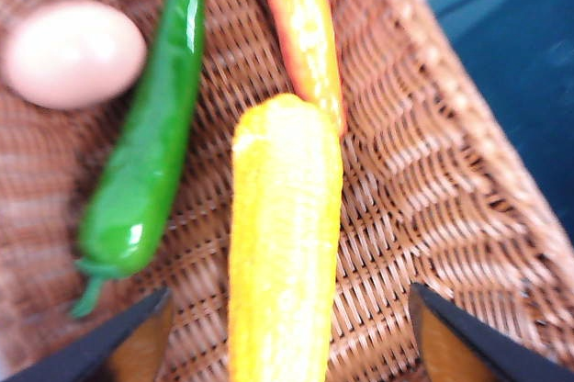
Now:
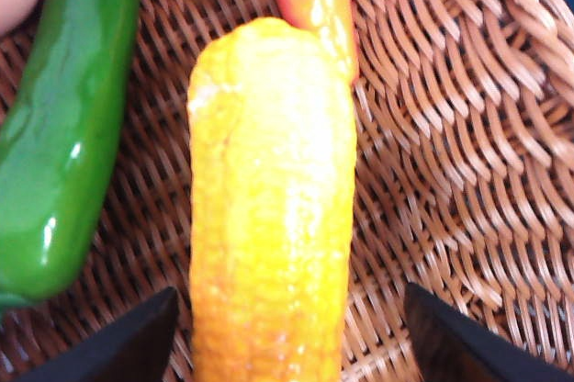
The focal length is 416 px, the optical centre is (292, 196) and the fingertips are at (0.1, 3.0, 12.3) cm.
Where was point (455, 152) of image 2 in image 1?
[413, 184]
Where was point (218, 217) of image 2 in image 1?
[250, 218]
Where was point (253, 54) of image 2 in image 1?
[277, 117]
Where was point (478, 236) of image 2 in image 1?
[432, 244]
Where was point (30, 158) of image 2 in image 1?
[130, 179]
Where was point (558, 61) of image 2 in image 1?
[470, 125]
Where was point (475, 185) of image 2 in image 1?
[427, 207]
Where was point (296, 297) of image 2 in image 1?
[301, 270]
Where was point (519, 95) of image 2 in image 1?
[449, 146]
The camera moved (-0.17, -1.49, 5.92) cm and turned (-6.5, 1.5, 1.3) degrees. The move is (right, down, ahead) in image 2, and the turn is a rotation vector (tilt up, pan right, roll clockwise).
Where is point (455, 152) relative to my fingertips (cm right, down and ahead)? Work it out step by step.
Same point in image 1: (413, 184)
Lens distortion: small
Without the rotation = (413, 184) rotated by (6.5, -1.5, -1.3) degrees = (402, 134)
Parallax in x = 402 - 455 = -53 px
Pixels from centre = 402 - 292 = 110 px
Depth = (focal length × move right - pixels from centre × move ahead) / parallax = (416 × (-0.17) - 110 × 5.92) / (-53) = (-70.72 - 651.2) / (-53) = -721.92 / (-53) = 13.6 cm
Right of the camera = (x - centre x) × depth / focal length = (455 - 292) × 13.6 / 416 = 5.3 cm
Down from the camera = (y - centre y) × depth / focal length = (152 - 196) × 13.6 / 416 = -1.4 cm
Offset = (right, down, depth) - fingertips = (5.3, -1.4, 13.6) - (0.1, 3.0, 12.3) = (5.2, -4.4, 1.3) cm
Is that point where the fingertips would close? no
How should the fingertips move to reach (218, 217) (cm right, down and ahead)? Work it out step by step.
Same point in image 1: (250, 218)
Lens distortion: small
Without the rotation = (250, 218) rotated by (6.5, -1.5, -1.3) degrees = (239, 172)
Parallax in y = 172 - 217 = -45 px
Pixels from centre = 172 - 196 = -24 px
Depth = (focal length × move down - pixels from centre × move ahead) / parallax = (416 × (-1.49) - (-24) × 5.92) / (-45) = (-619.84 - (-142.08)) / (-45) = -477.76 / (-45) = 10.6 cm
Right of the camera = (x - centre x) × depth / focal length = (218 - 292) × 10.6 / 416 = -1.9 cm
Down from the camera = (y - centre y) × depth / focal length = (217 - 196) × 10.6 / 416 = 0.5 cm
Offset = (right, down, depth) - fingertips = (-1.9, 0.5, 10.6) - (0.1, 3.0, 12.3) = (-2.0, -2.5, -1.7) cm
Is that point where the fingertips would close? no
